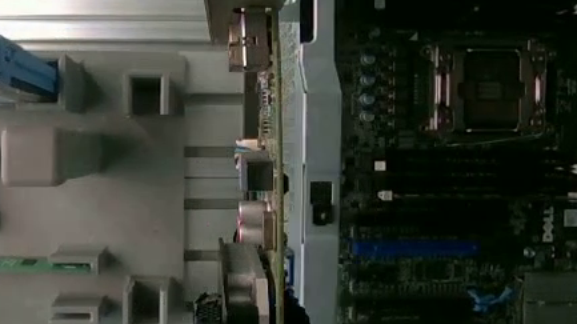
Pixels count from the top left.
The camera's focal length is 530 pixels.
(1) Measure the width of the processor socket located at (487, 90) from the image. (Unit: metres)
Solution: 0.087 m
